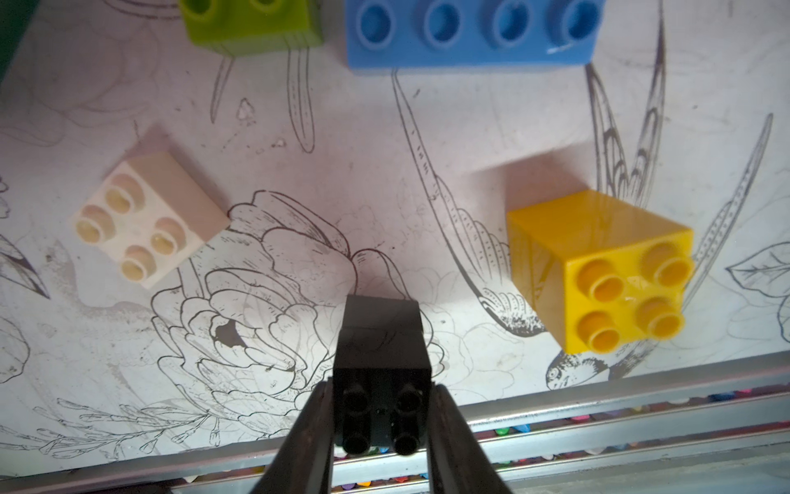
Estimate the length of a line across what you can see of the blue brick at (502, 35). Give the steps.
Physical size ~ 6.1 cm
Opposite edges: (345, 35), (597, 35)
Size in the image = 597 - 345 = 252 px
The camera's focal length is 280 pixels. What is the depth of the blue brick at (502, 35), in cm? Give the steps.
Distance = focal length * physical size / size in the image = 280 * 6.1 / 252 = 6.8 cm
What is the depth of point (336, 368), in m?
0.087
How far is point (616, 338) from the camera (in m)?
0.077
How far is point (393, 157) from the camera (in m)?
0.100
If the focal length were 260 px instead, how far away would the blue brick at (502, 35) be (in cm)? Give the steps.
Distance = focal length * physical size / size in the image = 260 * 6.1 / 252 = 6.3 cm
